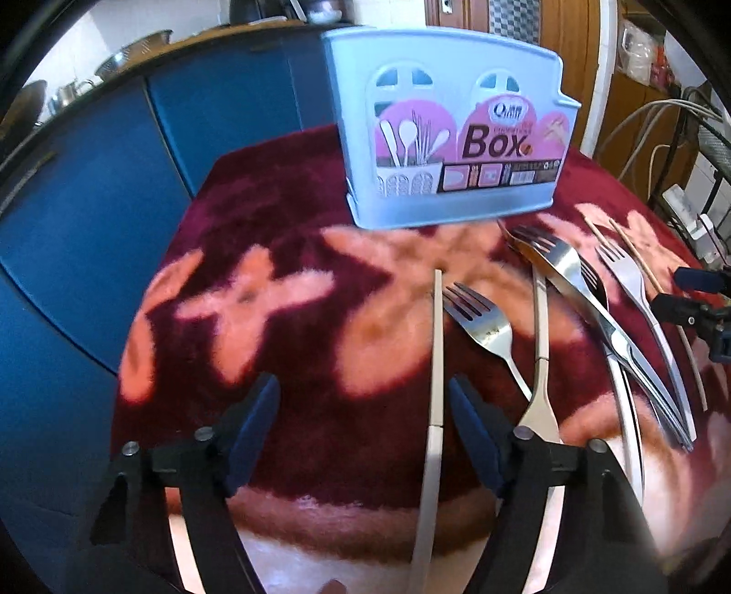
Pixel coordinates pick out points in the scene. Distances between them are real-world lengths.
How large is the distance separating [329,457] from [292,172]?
0.242m

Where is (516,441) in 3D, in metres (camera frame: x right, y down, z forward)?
(0.044, 0.040, 0.065)

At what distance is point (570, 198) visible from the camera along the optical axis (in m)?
0.181

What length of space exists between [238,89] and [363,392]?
0.753m

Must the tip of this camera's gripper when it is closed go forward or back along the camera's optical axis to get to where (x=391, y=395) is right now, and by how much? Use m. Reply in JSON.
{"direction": "back", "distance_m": 0.028}

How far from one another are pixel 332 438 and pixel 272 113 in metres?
0.854

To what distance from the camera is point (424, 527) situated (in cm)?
7.1

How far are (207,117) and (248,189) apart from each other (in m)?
0.452

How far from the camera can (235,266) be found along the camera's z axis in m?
0.157

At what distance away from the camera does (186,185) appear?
47.7 centimetres

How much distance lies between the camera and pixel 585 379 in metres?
0.093

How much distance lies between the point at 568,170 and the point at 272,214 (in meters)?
0.305

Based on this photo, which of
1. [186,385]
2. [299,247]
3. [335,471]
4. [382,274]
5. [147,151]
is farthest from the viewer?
[147,151]

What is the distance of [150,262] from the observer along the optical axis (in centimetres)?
44.6

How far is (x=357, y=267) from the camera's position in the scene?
14.6 cm

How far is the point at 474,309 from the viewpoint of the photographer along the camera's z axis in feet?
0.399

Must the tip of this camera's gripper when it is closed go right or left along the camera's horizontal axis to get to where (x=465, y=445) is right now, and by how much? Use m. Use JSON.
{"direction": "right", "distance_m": 0.035}

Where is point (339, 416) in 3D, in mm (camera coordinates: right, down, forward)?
(-10, 42, 99)

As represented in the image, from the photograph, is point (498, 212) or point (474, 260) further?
point (498, 212)

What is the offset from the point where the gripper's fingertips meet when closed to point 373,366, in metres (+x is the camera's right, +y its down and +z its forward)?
(0.004, -0.010, -0.019)

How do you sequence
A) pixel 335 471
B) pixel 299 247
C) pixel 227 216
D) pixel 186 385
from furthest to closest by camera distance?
pixel 227 216 > pixel 299 247 > pixel 186 385 > pixel 335 471

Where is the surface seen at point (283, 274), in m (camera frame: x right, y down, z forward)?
(-0.044, -0.016, 0.148)

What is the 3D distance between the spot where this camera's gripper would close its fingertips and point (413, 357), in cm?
3.0

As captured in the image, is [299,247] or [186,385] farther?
[299,247]

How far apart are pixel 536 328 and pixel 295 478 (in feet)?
0.394

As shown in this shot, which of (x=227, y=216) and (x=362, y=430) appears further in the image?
(x=227, y=216)

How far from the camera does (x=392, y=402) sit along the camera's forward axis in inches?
3.99
